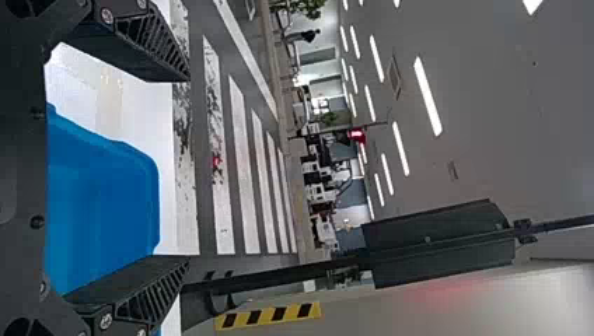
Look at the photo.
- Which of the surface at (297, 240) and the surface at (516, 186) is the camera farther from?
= surface at (297, 240)
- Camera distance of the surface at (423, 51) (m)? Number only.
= 4.39
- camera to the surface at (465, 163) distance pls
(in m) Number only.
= 3.74
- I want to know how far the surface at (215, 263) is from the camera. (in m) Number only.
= 2.42
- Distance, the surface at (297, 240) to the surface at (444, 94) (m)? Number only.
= 4.23
